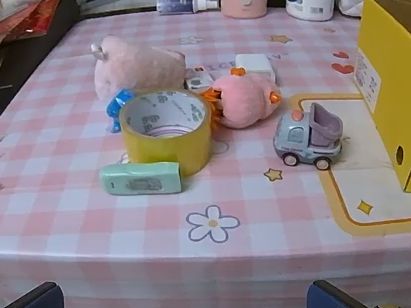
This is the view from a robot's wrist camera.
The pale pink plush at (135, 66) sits 36 cm from the camera.
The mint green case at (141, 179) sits 30 cm from the camera.
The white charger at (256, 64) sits 42 cm from the camera.
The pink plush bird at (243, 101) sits 34 cm from the camera.
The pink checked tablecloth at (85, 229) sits 29 cm from the camera.
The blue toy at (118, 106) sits 35 cm from the camera.
